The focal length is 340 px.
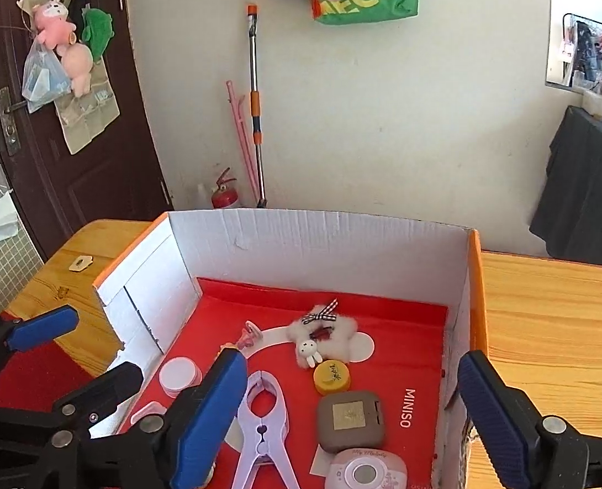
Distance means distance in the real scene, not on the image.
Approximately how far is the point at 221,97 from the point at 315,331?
1184 millimetres

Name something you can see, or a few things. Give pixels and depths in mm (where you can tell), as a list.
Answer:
- box (464, 310)
- wooden table (574, 332): 249 mm
- brown compact (350, 421): 212 mm

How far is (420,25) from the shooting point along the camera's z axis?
849 mm

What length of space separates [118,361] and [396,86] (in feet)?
3.508

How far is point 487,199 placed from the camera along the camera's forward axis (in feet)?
3.602

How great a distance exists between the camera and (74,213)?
3.469 feet

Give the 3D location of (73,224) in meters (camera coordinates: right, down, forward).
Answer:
(-0.855, -0.095, 1.064)

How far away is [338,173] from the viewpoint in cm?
126.1

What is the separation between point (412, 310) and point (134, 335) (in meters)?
0.252

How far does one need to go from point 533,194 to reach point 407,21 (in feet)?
2.451

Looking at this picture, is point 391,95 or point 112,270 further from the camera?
point 391,95

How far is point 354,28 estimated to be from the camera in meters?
0.928

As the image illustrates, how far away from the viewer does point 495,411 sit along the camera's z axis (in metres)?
0.068

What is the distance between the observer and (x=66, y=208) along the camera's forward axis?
1.024m

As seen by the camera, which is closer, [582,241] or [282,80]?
[582,241]

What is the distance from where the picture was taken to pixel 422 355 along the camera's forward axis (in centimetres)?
26.3

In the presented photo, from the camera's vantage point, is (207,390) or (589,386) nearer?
(207,390)

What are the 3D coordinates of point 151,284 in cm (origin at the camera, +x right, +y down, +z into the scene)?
(-14.2, 3.4, 29.7)
